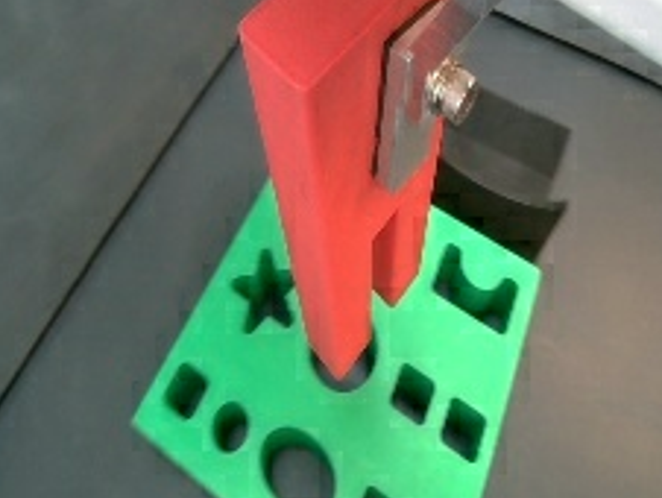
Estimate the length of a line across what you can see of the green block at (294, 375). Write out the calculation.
Actual span ≈ 23.7 cm
Opposite edges: (177, 343), (499, 431)
Span in pixels = √((499 − 177)² + (431 − 343)²) = 334 px
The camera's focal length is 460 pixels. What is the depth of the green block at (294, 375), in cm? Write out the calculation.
Depth = focal length × actual span / span in pixels = 460 × 23.7 / 334 = 32.6 cm
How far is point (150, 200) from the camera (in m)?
0.453
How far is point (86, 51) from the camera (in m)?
0.413
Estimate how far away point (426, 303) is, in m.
0.355
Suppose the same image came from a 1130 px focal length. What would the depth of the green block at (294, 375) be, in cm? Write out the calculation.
Depth = focal length × actual span / span in pixels = 1130 × 23.7 / 334 = 80.2 cm
